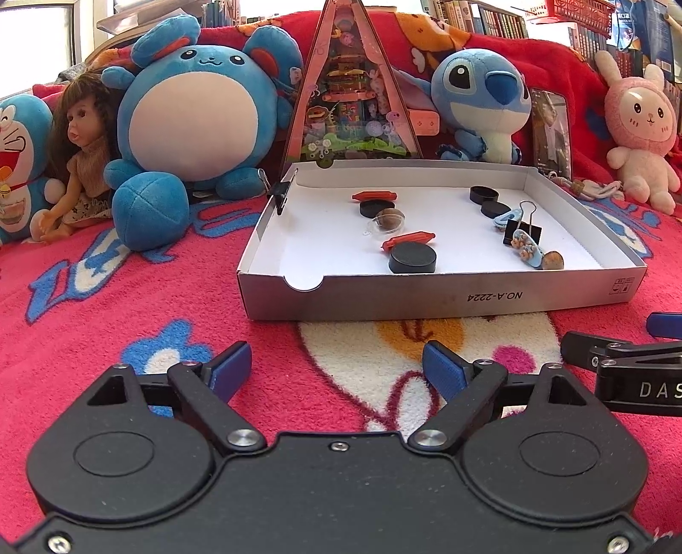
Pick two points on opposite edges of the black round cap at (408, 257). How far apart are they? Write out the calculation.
Physical span ≈ 3.3 cm
Edges: (389, 257), (436, 257)
Apparent span = 436 − 389 = 47 px
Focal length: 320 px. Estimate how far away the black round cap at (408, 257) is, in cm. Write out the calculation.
Distance = focal length × physical span ÷ apparent span = 320 × 3.3 ÷ 47 = 22.5 cm
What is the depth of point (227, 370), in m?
0.114
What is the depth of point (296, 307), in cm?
17.8
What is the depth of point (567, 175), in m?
0.408
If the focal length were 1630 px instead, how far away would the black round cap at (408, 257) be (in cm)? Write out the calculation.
Distance = focal length × physical span ÷ apparent span = 1630 × 3.3 ÷ 47 = 114.4 cm
